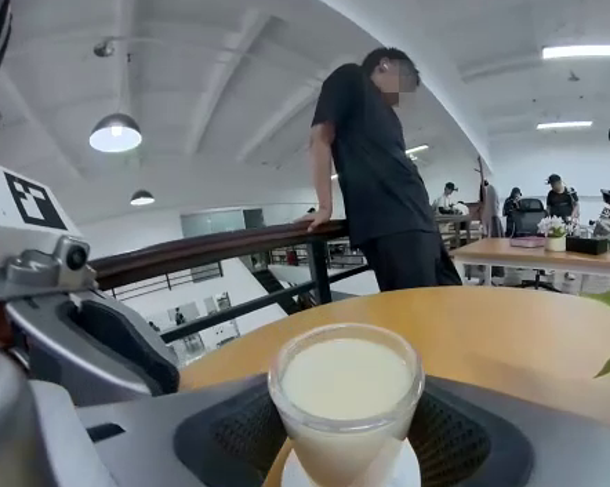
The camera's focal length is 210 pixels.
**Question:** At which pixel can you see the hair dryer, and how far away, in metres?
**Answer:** I can't spot any hair dryer.

